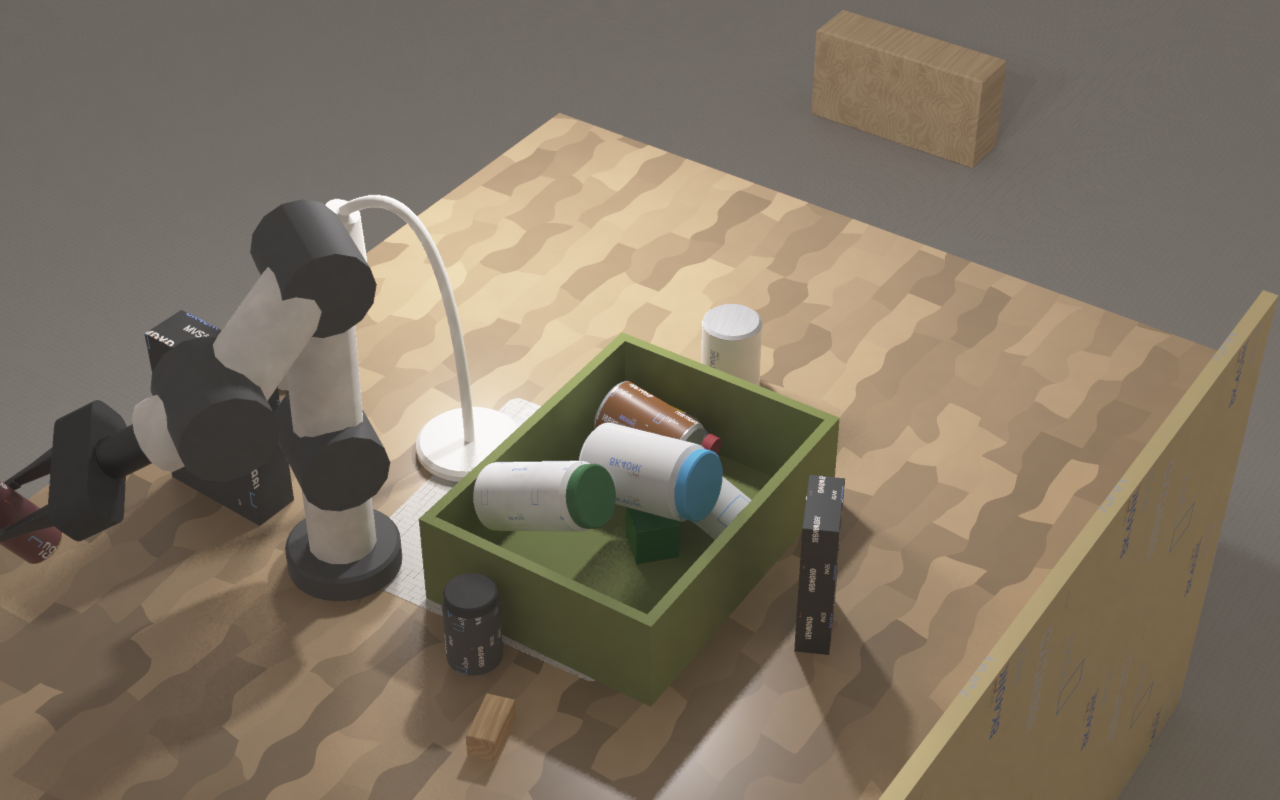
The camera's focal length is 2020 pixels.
hey which is further back, the box near (x=819, y=564) or the point at (x=368, y=330)
Answer: The point at (x=368, y=330).
In this picture, how far from the camera is the block near (x=490, y=727)?
Answer: Approx. 2.08 meters.
What's the depth to the jar near (x=656, y=471)?
Answer: Approx. 2.19 meters.
Is the camera more than 1 meter away from the point at (x=275, y=792)?
Answer: Yes.
Has the point at (x=394, y=551) got more than 1.1 meters of space between it and the camera?
Answer: Yes.
Tell me how far into the scene the point at (x=1022, y=76) sits, measured from the camera.
Answer: Approx. 4.43 meters.
